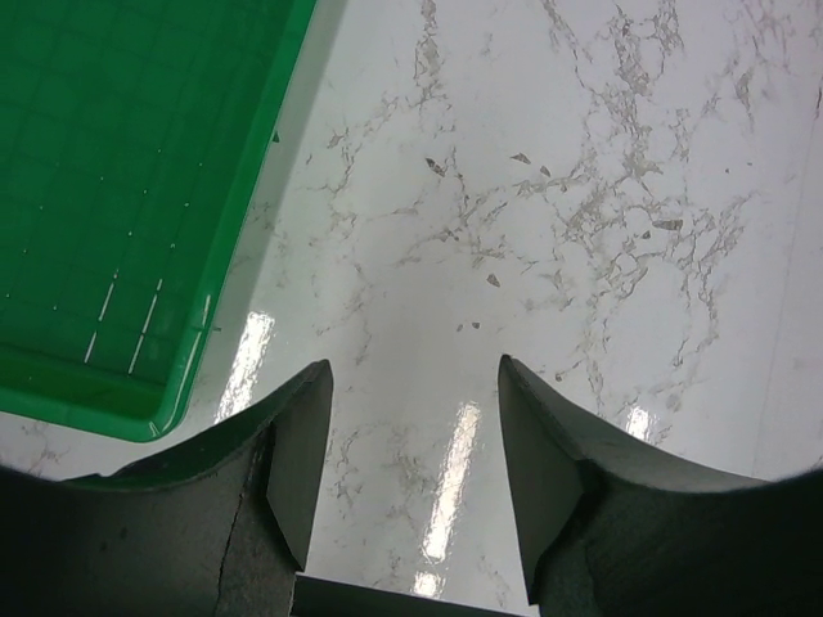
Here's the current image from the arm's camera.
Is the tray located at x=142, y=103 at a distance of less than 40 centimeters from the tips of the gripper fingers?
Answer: Yes
